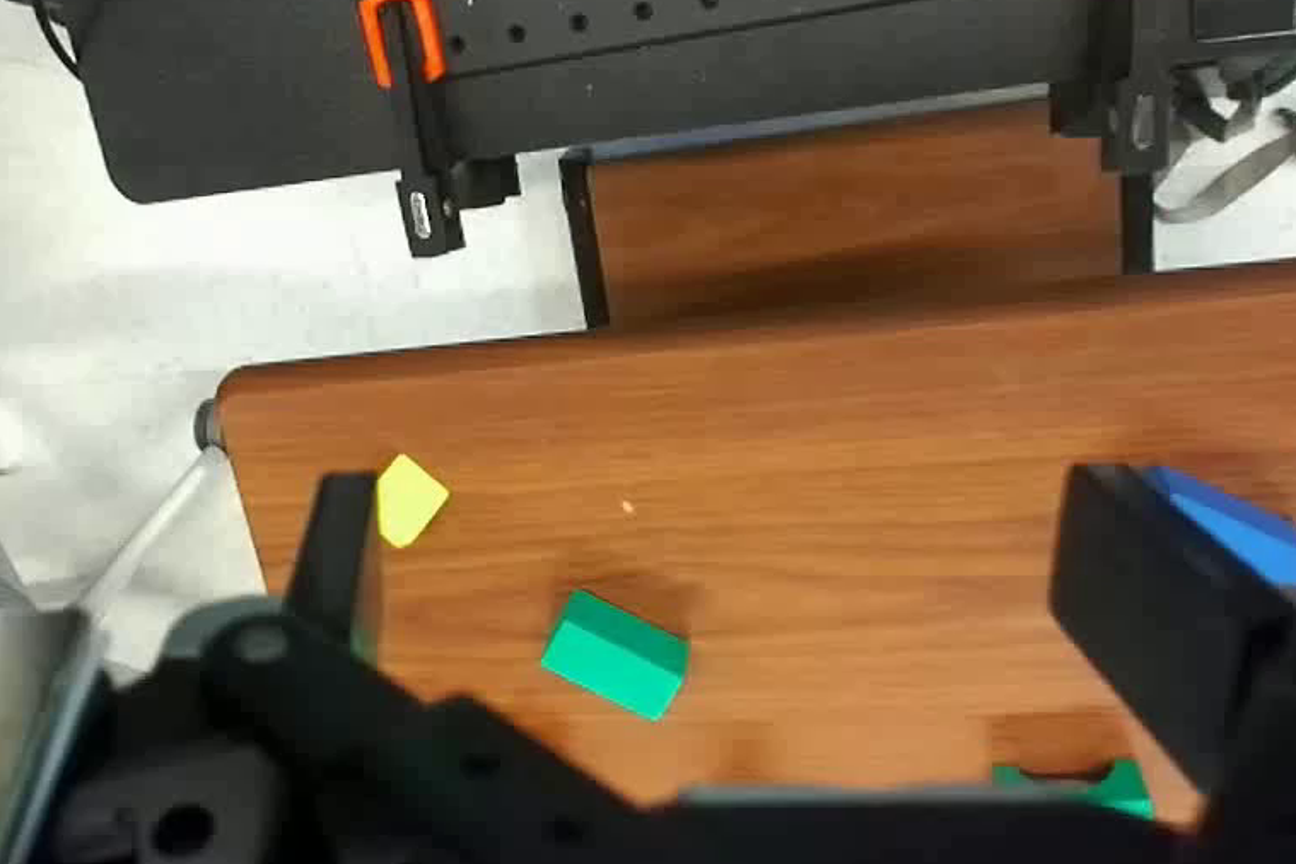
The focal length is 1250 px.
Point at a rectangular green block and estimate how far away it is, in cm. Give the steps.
Position in the image: (608, 649)
Opposite edges: (557, 626), (681, 688)
Size in pixels = sqrt((681 - 557)^2 + (688 - 626)^2) = 139 px
Actual size: about 6.3 cm
Distance = focal length * actual size / size in pixels = 1250 * 6.3 / 139 = 56.7 cm
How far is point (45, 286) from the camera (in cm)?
151.9
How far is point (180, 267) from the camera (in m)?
1.467
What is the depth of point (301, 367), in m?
0.596
